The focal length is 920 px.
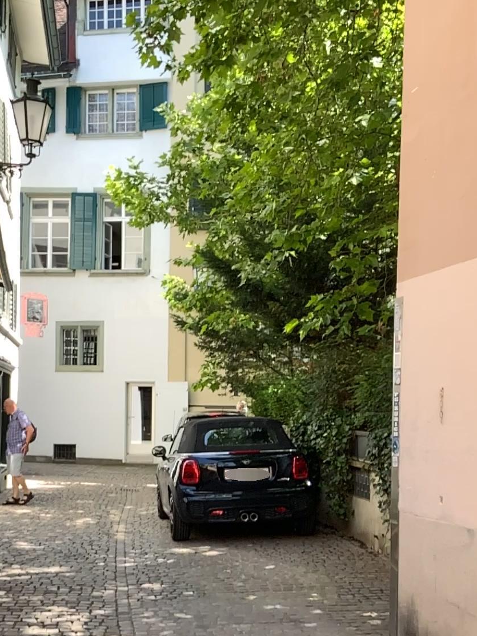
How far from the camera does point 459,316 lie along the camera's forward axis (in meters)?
4.55

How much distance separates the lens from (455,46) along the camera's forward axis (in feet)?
15.6

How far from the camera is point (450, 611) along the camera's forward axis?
14.6ft

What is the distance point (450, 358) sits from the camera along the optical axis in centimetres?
464
